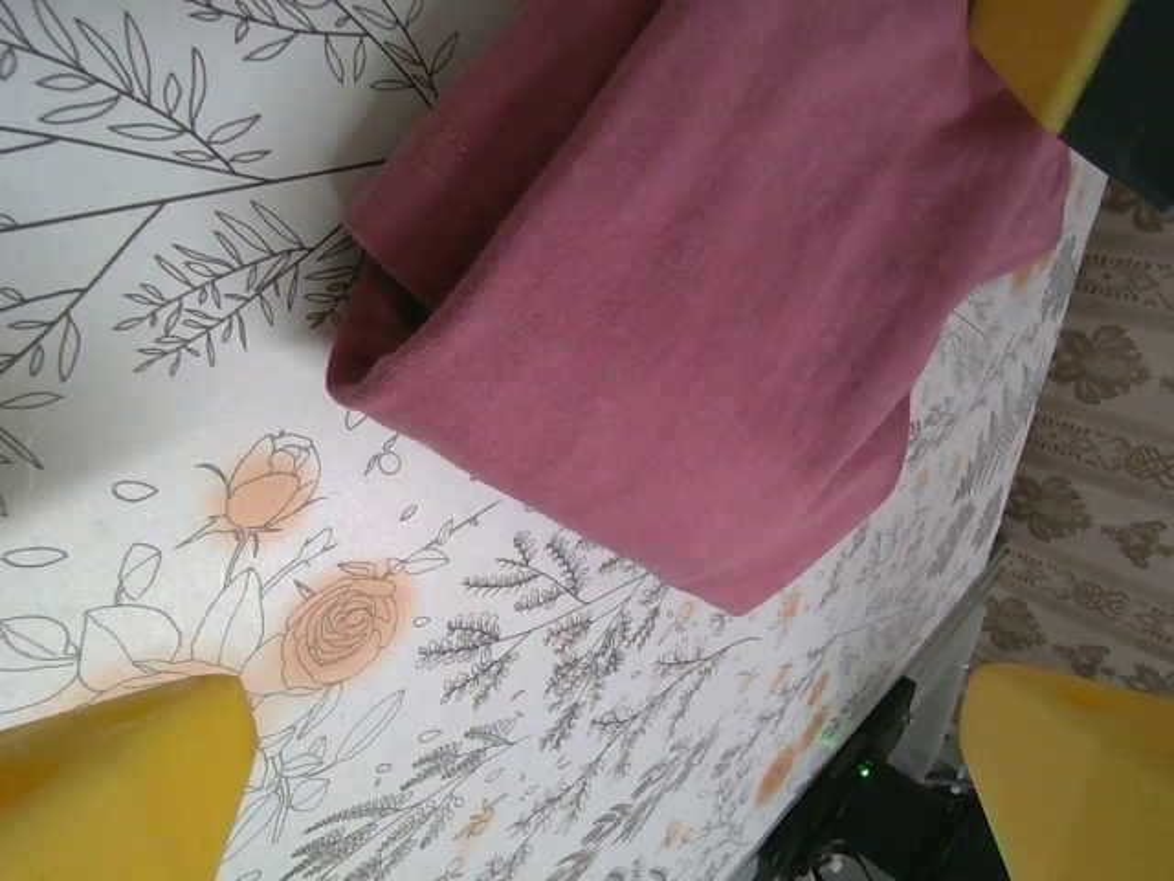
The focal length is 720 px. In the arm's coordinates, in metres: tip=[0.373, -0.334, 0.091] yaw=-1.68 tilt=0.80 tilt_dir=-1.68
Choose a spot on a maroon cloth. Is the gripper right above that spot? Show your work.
Maroon cloth: at (694, 228)
Going straight down, the gripper lands at: (338, 508)
Gap right in the image ~ 0.064 m
Gap up in the image ~ 0.048 m
Image right, in the arm's axes = (cos(yaw), sin(yaw)) = (cos(-1.68), sin(-1.68)) = (-0.109, -0.994)
Image up, in the arm's axes = (-sin(yaw), cos(yaw)) = (0.994, -0.109)
Move = gap right * image right + gap up * image up = 0.064 * (-0.109, -0.994) + 0.048 * (0.994, -0.109) = (0.041, -0.069) m
New position = tip + move = (0.373, -0.334) + (0.041, -0.069) = (0.414, -0.403) m
Length of the move = sqrt(0.041**2 + (-0.069)**2) = 0.080 m
Lined up (within 0.02 m)? 0.080 >= 0.02, so no
